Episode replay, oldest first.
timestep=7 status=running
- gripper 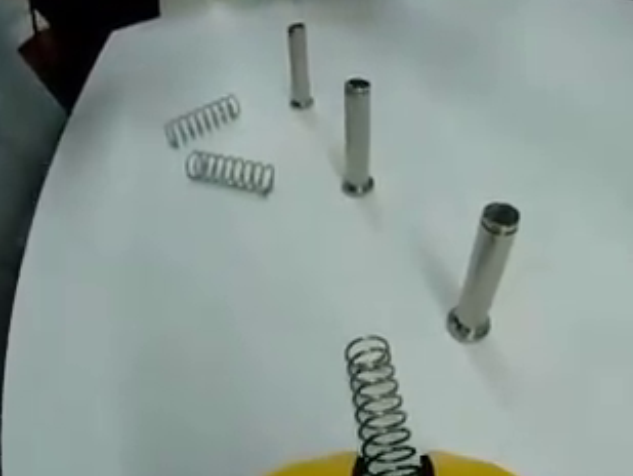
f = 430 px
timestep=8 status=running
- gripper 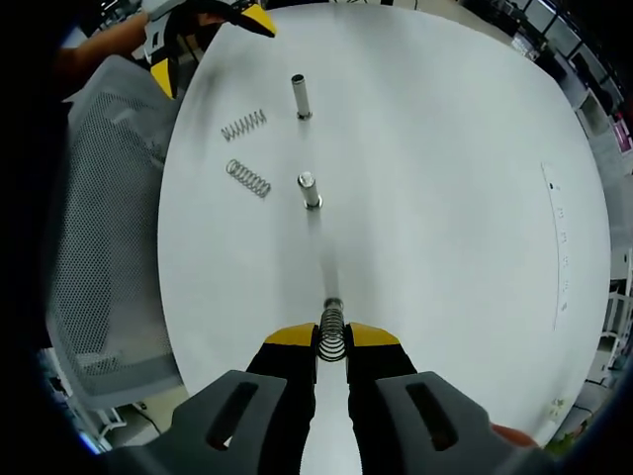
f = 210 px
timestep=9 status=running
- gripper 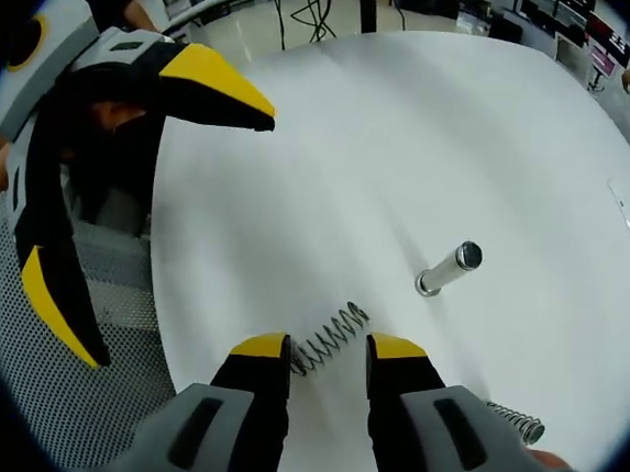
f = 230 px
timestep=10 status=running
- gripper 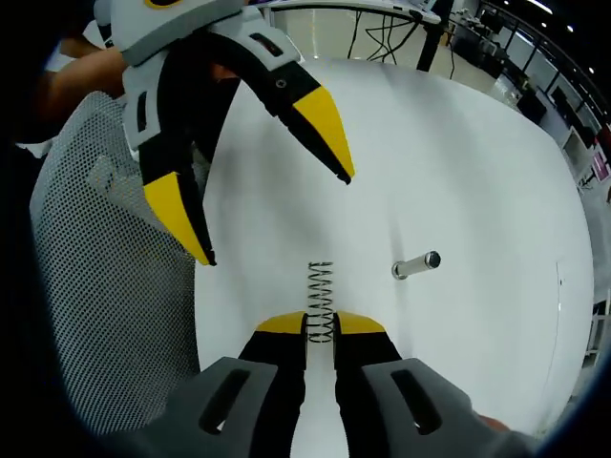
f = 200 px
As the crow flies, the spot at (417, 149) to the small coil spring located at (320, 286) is 8 in.
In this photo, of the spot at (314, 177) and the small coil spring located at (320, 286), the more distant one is the spot at (314, 177).
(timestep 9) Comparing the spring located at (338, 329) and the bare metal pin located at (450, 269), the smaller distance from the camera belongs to the bare metal pin.
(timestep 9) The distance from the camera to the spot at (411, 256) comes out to 5 in.
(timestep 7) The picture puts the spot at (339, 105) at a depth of 11 in.
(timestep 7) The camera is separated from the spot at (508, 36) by 16 in.
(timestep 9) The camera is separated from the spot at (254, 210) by 6 in.
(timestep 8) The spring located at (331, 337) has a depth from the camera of 4 in.
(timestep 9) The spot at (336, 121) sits 7 in from the camera.
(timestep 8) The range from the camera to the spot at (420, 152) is 8 in.
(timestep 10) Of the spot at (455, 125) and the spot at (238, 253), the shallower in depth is the spot at (238, 253).
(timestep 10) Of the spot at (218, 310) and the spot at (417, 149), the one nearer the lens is the spot at (218, 310).
